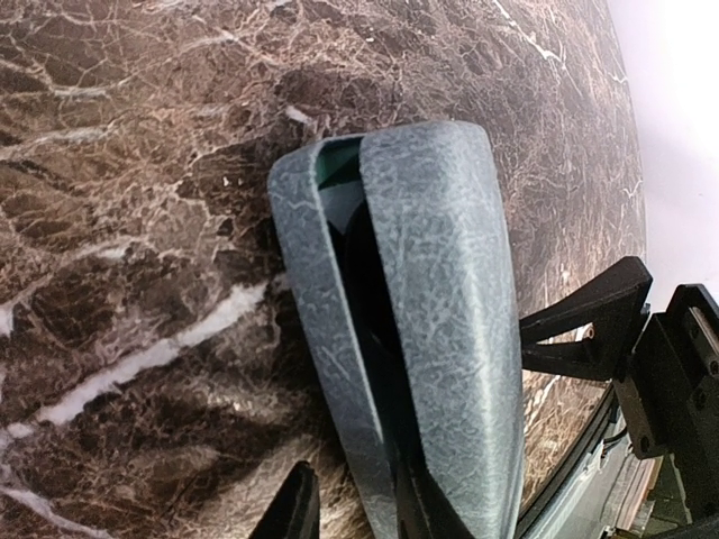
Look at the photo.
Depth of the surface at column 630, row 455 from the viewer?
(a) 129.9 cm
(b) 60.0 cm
b
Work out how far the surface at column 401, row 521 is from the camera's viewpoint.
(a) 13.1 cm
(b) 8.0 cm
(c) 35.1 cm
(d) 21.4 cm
b
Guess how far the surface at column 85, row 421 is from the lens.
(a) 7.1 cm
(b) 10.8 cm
a
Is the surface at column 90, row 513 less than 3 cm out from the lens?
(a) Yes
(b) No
b
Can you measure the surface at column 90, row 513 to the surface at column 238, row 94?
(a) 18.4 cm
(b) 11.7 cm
b
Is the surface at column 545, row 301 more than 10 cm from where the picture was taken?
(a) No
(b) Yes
b
